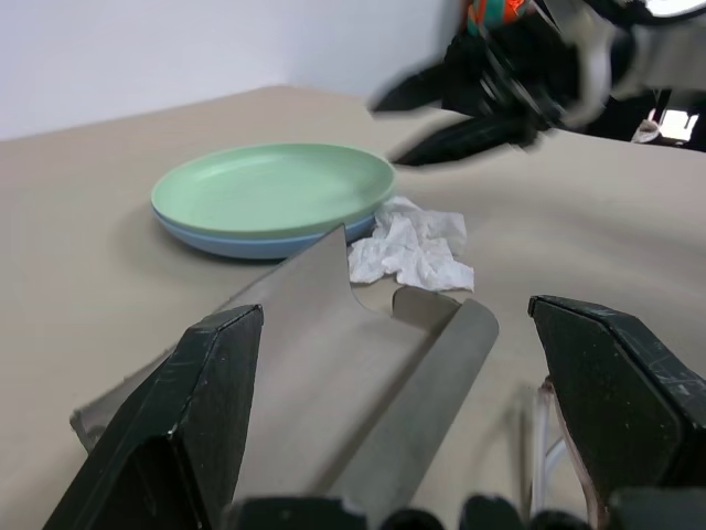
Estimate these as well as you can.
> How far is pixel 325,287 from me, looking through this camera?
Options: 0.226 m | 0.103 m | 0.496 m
0.226 m
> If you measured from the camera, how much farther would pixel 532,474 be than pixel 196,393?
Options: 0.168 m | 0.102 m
0.102 m
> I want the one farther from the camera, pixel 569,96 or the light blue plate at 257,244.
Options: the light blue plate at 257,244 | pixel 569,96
the light blue plate at 257,244
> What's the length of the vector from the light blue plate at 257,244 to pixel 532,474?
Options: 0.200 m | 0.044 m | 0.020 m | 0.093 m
0.200 m
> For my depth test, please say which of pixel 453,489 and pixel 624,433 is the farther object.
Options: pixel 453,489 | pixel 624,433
pixel 453,489
